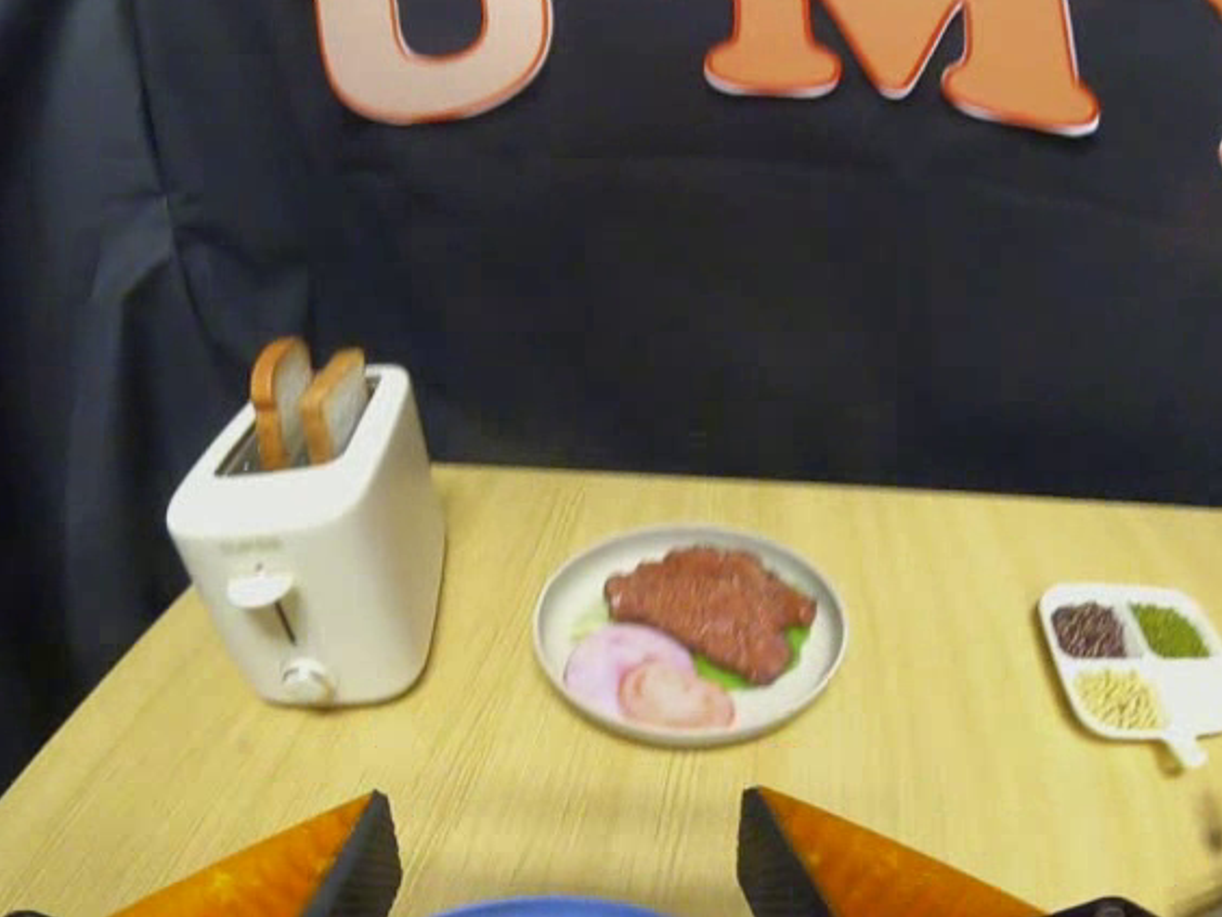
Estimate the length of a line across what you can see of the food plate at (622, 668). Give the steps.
Physical span ≈ 20.5 cm
Edge pixels: (536, 635), (846, 635)
Span in pixels = 846 - 536 = 310 px
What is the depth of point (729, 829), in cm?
32.6
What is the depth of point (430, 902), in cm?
29.2
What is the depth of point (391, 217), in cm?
67.5
